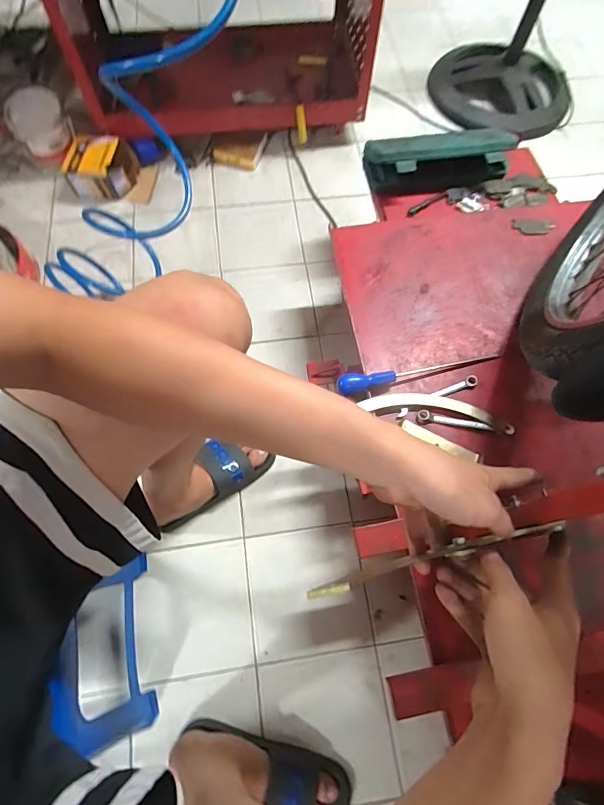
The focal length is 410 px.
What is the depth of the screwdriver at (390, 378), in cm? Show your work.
Edges: (337, 378), (495, 359)
Real size parallel to the image plane ≈ 25.7 cm
Size in the image = sqrt((495 - 337)^2 + (378 - 359)^2) = 159 px
Depth = focal length * real size / size in the image = 410 * 25.7 / 159 = 66.3 cm
